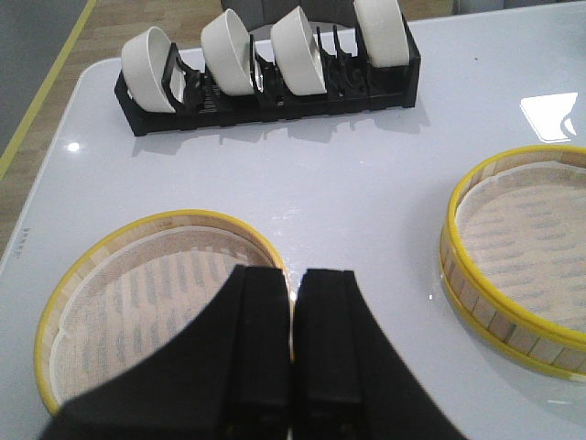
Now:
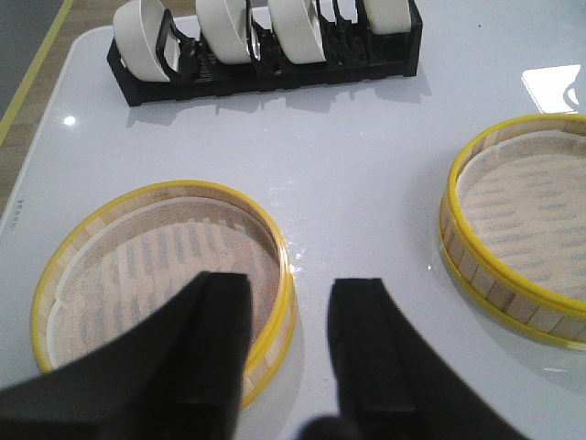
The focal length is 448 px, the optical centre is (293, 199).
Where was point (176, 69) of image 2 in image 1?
[181, 100]
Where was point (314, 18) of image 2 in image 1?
[315, 51]
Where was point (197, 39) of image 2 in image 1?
[202, 72]
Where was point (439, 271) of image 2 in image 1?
[440, 301]
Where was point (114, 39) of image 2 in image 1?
[122, 71]
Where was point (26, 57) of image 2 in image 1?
[33, 85]
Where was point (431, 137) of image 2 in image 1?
[431, 167]
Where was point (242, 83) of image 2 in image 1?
[245, 114]
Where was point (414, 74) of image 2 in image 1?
[413, 105]
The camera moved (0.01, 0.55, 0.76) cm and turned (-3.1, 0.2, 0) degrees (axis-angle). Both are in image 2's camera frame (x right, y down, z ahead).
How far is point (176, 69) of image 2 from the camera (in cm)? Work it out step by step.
In image 1: (181, 100)
Lens distortion: small
Corrected for the turn = (181, 100) rotated by (3.1, -0.2, 0) degrees = (178, 74)
Disparity in y = 74 - 69 = 5 px, too small to triangulate
Estimated depth ~ 62.5 cm
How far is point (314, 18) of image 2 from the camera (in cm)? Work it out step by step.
In image 1: (315, 51)
Lens distortion: small
Corrected for the turn = (315, 51) rotated by (3.1, -0.2, 0) degrees = (314, 24)
Disparity in y = 24 - 18 = 6 px, too small to triangulate
Estimated depth ~ 60.1 cm
